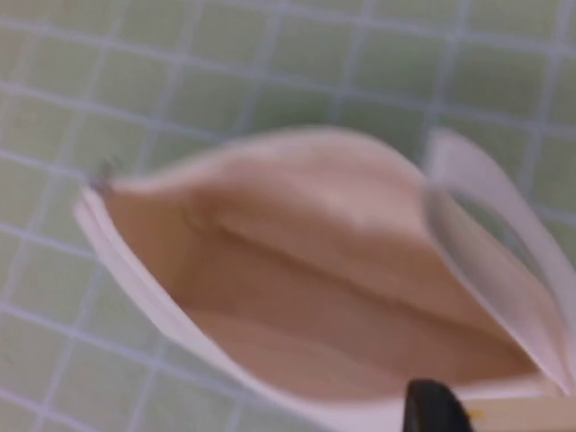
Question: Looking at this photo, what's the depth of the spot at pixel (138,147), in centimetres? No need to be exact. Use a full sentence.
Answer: The spot at pixel (138,147) sits 38 cm from the camera.

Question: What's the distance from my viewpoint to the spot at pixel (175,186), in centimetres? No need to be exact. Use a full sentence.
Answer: The spot at pixel (175,186) has a depth from the camera of 33 cm.

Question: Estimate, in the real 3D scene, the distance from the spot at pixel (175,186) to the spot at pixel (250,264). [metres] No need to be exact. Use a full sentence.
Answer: The distance from the spot at pixel (175,186) to the spot at pixel (250,264) is 0.05 m.

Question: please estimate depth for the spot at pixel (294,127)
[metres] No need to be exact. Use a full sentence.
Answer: In this image, the depth of the spot at pixel (294,127) is roughly 0.36 m.

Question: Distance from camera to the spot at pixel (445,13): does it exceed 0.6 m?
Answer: nope

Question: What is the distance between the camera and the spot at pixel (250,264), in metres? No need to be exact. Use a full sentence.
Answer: Along the camera's viewing axis, the spot at pixel (250,264) is 0.34 m out.

